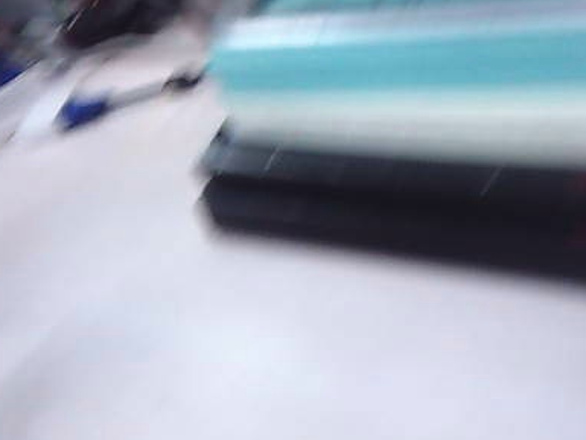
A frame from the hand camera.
**Question:** farther from camera: the spot at pixel (x=309, y=404) than the spot at pixel (x=37, y=285)? Yes or no?
**Answer:** no

**Question:** Determine whether the spot at pixel (x=63, y=344) is positioned farther from the camera than the spot at pixel (x=571, y=265). Yes or no?
**Answer:** yes

**Question:** what depth is the spot at pixel (x=378, y=146) at
**Answer:** approx. 0.340 meters

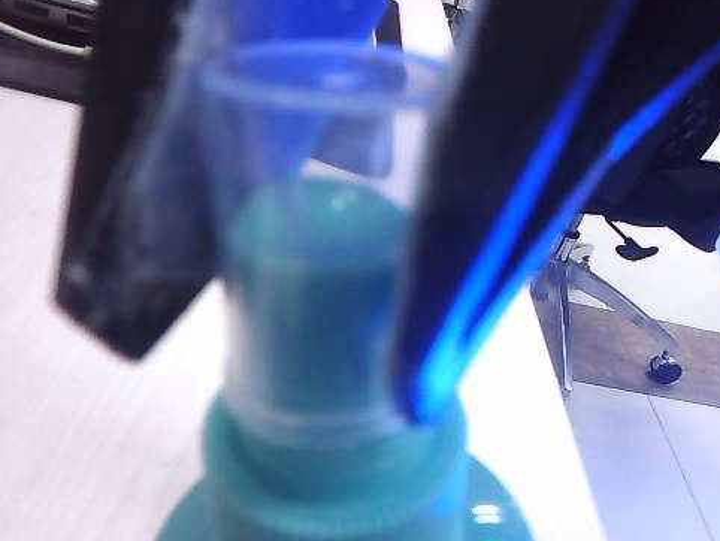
**Question:** farther from camera: the spot at pixel (x=24, y=363) than the spot at pixel (x=696, y=278)? Yes or no?
**Answer:** no

**Question:** Determine whether the spot at pixel (x=50, y=199) is positioned farther from the camera than the spot at pixel (x=714, y=307). Yes or no?
**Answer:** no

**Question:** what depth is the spot at pixel (x=625, y=429) at
**Answer:** approx. 1.265 meters

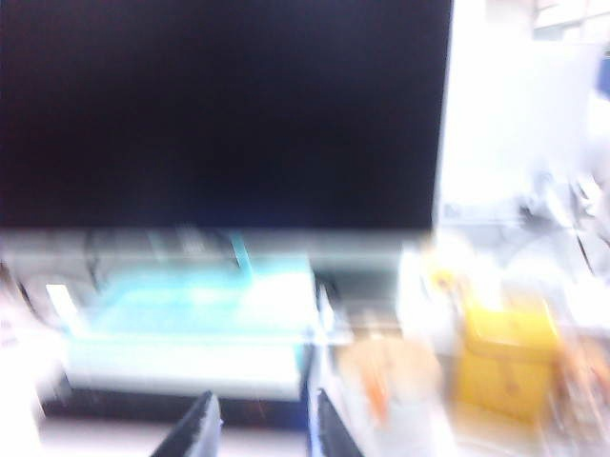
**Question:** farther from camera: the spot at pixel (x=364, y=168) than the spot at pixel (x=48, y=331)? Yes or no?
**Answer:** no

**Question:** Determine whether the spot at pixel (x=455, y=430) is positioned farther from the camera than the spot at pixel (x=298, y=288). Yes or no?
**Answer:** no

**Question:** what depth is the spot at pixel (x=288, y=47) at
**Answer:** approx. 0.381 meters

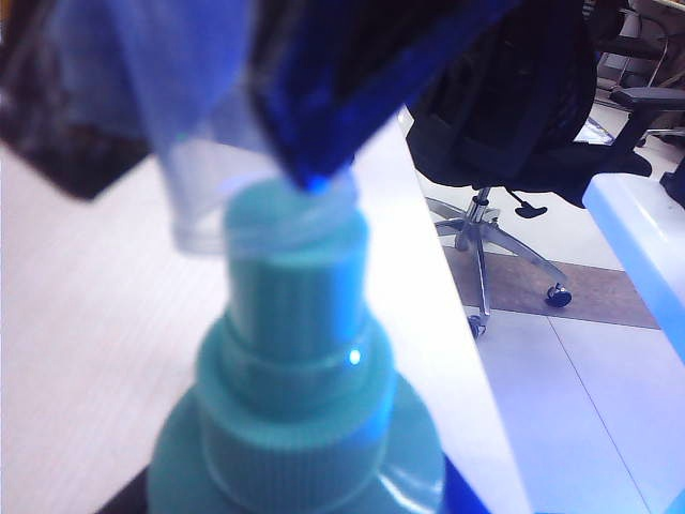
**Question:** farther from camera: the spot at pixel (x=506, y=225) than the spot at pixel (x=562, y=91)? Yes or no?
**Answer:** yes

**Question:** Determine whether the spot at pixel (x=585, y=374) is positioned farther from the camera than the spot at pixel (x=495, y=453). Yes or no?
**Answer:** yes

**Question:** what depth is the spot at pixel (x=64, y=449) at
**Answer:** approx. 0.141 meters

